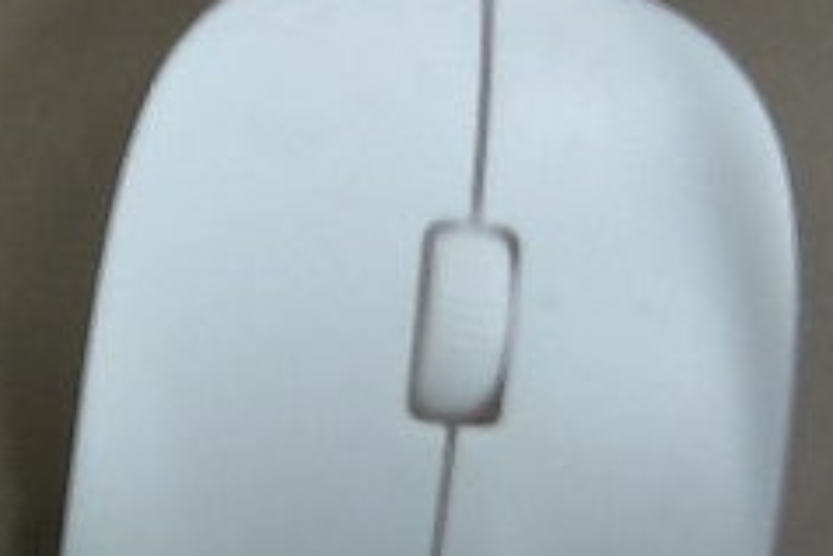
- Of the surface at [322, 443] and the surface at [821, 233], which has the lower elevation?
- the surface at [821, 233]
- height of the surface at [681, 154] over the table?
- 2.0 cm
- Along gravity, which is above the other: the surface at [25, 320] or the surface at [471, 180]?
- the surface at [471, 180]
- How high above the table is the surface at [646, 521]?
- 2.4 cm
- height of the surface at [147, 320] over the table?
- 2.2 cm
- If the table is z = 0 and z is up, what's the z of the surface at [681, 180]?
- 2.0 cm
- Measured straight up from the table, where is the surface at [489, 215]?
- 2.2 cm
